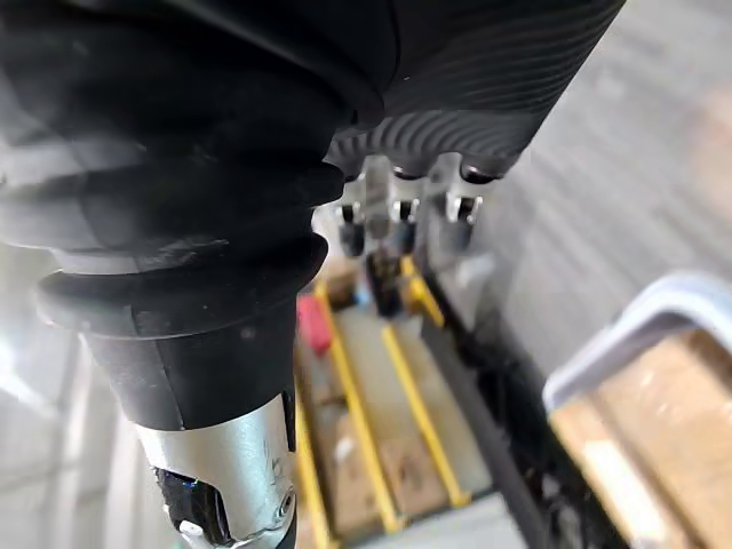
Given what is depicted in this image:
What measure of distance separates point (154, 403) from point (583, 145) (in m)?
1.063

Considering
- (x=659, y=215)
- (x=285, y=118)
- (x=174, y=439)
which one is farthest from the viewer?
(x=659, y=215)

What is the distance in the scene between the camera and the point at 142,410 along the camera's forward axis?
0.238ft

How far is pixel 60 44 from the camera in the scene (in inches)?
1.48

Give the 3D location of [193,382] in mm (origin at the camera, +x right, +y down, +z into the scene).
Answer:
(-33, 19, 71)

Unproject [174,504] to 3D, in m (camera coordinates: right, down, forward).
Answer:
(-0.043, 0.051, 0.083)

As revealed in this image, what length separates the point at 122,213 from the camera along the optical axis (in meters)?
0.051

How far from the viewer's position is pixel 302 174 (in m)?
0.063

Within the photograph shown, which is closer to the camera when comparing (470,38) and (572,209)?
(470,38)

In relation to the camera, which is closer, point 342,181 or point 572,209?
point 342,181

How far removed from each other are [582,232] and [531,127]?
1.044 metres

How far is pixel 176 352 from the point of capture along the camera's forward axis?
6.7cm

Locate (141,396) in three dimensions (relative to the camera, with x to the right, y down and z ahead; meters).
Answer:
(-0.043, 0.022, 0.071)

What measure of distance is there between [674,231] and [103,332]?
0.992 m

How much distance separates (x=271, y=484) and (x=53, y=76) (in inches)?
3.59

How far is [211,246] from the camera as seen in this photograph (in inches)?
2.31

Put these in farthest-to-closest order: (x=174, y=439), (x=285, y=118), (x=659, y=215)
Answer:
(x=659, y=215) > (x=174, y=439) > (x=285, y=118)

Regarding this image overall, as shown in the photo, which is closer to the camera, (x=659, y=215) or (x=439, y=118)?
(x=439, y=118)

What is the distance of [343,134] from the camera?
0.075 metres

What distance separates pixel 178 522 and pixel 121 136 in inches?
3.42

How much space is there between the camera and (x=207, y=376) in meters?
0.071

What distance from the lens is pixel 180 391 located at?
0.071m
